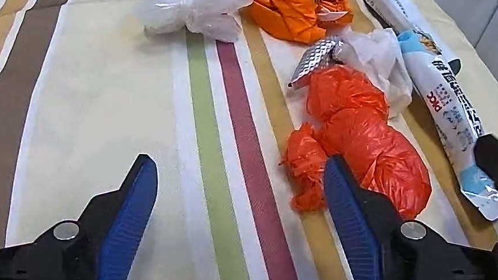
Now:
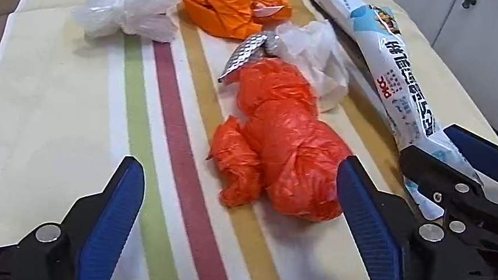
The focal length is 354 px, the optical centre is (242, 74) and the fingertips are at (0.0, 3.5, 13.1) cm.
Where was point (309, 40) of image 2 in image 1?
[377, 48]
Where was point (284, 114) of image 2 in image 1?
[364, 123]
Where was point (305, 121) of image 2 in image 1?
[384, 130]
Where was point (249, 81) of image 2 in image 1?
[323, 87]
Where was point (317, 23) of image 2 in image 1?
[381, 31]
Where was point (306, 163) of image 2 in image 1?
[385, 171]
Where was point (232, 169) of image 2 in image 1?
[309, 175]
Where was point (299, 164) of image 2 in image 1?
[379, 173]
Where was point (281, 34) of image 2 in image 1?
[351, 41]
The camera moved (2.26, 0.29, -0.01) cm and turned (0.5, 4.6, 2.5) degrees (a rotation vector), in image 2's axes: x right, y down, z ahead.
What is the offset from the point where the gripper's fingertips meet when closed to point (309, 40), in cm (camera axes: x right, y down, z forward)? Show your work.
Match in image 1: (377, 48)
Lens distortion: too large to triangulate
Depth by eye ≈ 19.7 cm
Right of the camera = (x - centre x) * depth / focal length = (309 - 242) * 19.7 / 354 = 3.7 cm
Down from the camera = (y - centre y) * depth / focal length = (40 - 74) * 19.7 / 354 = -1.9 cm
Offset = (right, down, depth) - fingertips = (3.7, -1.9, 19.7) - (0.0, 3.5, 13.1) = (3.7, -5.4, 6.6) cm
Between the fingers? no
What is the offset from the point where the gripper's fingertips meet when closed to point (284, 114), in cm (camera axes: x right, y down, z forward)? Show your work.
Match in image 1: (364, 123)
Lens distortion: too large to triangulate
Depth by eye ≈ 14.4 cm
Right of the camera = (x - centre x) * depth / focal length = (284 - 242) * 14.4 / 354 = 1.7 cm
Down from the camera = (y - centre y) * depth / focal length = (114 - 74) * 14.4 / 354 = 1.6 cm
Offset = (right, down, depth) - fingertips = (1.7, 1.6, 14.4) - (0.0, 3.5, 13.1) = (1.7, -1.9, 1.3) cm
Between the fingers? no
